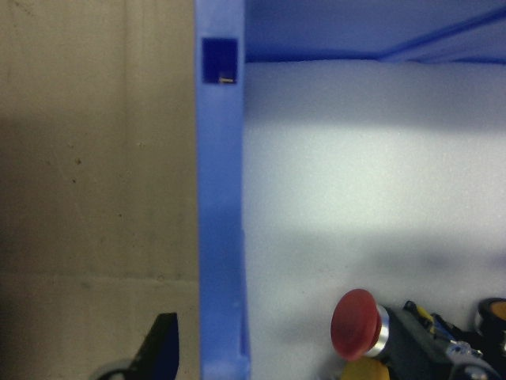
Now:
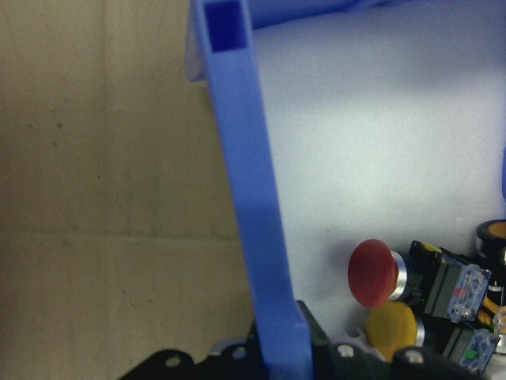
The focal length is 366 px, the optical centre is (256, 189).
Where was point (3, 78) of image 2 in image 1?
[20, 113]
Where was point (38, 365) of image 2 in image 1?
out of view
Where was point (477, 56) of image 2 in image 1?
out of view
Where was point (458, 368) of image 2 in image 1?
on the gripper
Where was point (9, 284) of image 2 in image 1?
[25, 327]
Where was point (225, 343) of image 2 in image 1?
on the gripper
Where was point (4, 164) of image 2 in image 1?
[21, 202]
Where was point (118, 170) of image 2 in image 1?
[141, 209]
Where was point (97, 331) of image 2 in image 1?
out of view
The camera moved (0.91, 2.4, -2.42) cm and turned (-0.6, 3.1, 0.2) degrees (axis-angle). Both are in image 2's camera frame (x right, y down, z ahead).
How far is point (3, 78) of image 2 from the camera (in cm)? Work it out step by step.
Same point in image 1: (20, 113)
Lens distortion: small
Corrected for the turn = (20, 113) rotated by (0.6, -3.1, -0.2) degrees = (-10, 107)
Disparity in y = 107 - 78 = 29 px
Pixels from centre = 107 - 189 = -82 px
Depth = (focal length × move down - pixels from centre × move ahead) / disparity = (366 × 2.4 - (-82) × (-2.42)) / 29 = (878.4 - 198.44) / 29 = 679.96 / 29 = 23.4 cm
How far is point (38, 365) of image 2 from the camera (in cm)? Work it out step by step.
Same point in image 1: out of view, so can't triangulate
Depth ≈ 29.0 cm
